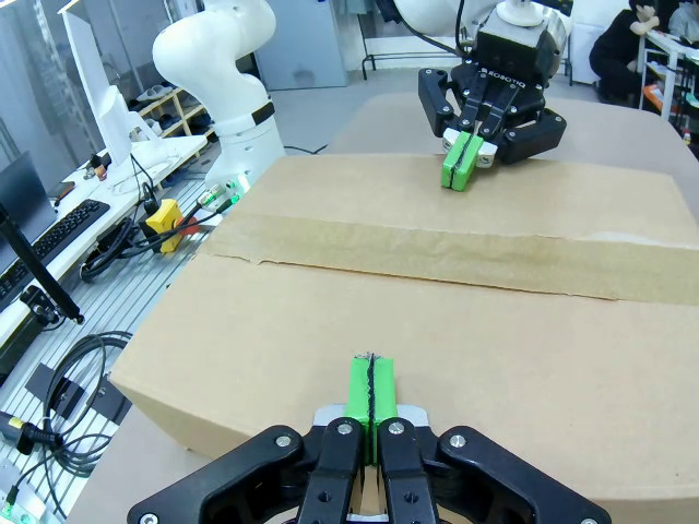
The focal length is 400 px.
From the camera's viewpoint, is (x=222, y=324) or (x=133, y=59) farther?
(x=133, y=59)

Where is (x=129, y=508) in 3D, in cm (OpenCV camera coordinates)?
(-16.7, 18.0, 22.7)

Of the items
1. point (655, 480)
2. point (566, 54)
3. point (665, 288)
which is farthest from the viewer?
point (566, 54)

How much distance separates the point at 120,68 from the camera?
2.264 m

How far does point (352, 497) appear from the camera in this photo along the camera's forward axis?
8.0 cm

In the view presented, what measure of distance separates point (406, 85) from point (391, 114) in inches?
115.83

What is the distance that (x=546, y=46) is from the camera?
9.31 inches

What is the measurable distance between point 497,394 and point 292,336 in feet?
0.311

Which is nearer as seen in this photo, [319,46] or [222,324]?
[222,324]

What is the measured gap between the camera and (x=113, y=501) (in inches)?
9.08

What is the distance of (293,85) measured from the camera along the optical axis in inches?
144.65

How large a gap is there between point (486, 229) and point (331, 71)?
12.296 feet

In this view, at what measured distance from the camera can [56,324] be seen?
62.1 centimetres

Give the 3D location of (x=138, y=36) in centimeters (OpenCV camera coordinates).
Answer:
(-161.4, -178.5, 231.8)

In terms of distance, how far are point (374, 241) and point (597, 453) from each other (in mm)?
166

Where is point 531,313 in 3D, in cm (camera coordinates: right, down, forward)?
(8.2, 1.9, 16.7)

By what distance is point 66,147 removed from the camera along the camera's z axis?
6.750 ft

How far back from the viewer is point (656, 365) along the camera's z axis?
0.437ft

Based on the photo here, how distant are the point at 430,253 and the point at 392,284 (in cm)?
3.7

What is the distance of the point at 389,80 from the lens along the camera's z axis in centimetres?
341.5

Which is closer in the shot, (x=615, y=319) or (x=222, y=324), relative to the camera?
(x=615, y=319)

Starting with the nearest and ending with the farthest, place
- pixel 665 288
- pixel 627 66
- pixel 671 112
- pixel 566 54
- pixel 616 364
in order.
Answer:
pixel 616 364, pixel 665 288, pixel 671 112, pixel 627 66, pixel 566 54
